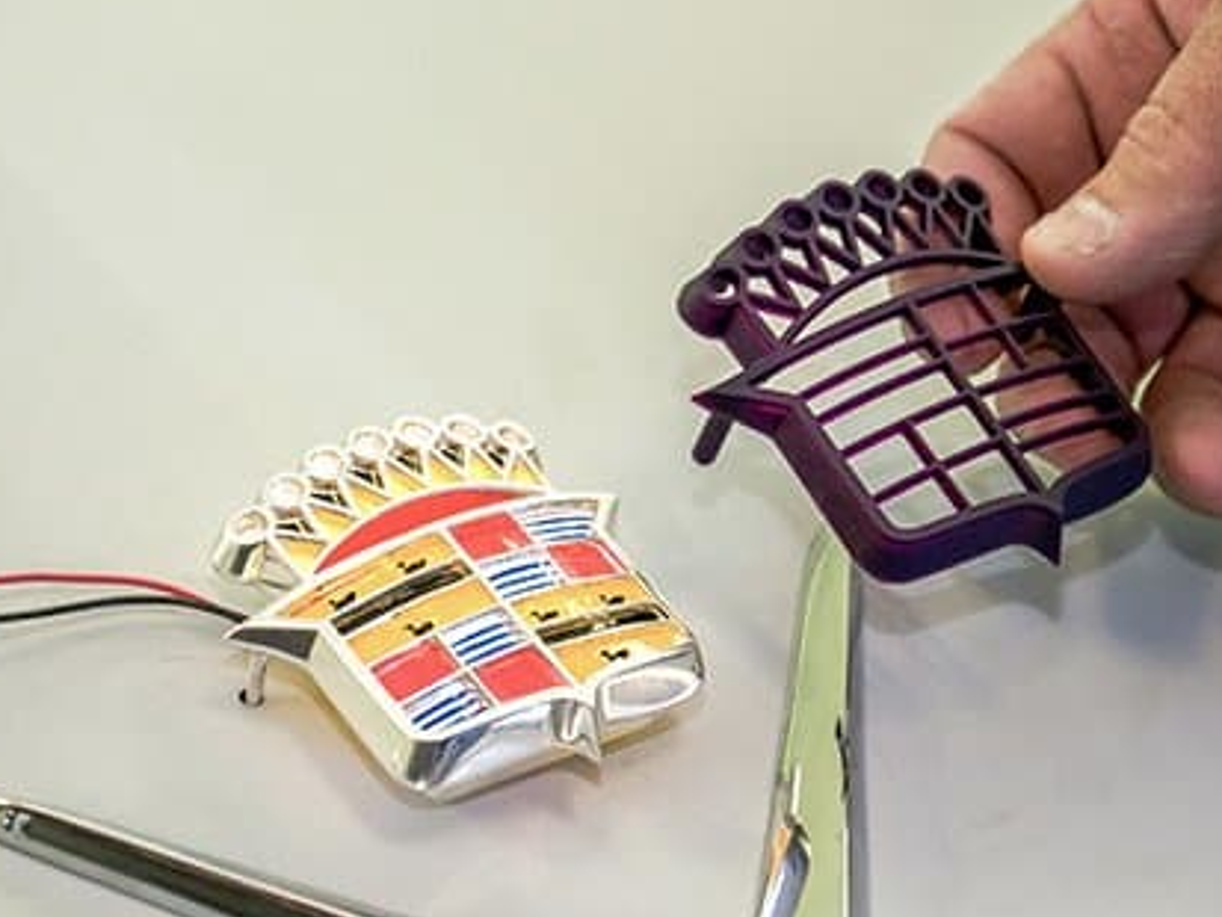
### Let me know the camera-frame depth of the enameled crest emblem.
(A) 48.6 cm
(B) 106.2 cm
A

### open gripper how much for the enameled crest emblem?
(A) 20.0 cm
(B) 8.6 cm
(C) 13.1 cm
B

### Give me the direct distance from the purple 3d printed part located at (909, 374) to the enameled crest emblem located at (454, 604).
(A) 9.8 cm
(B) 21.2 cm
A

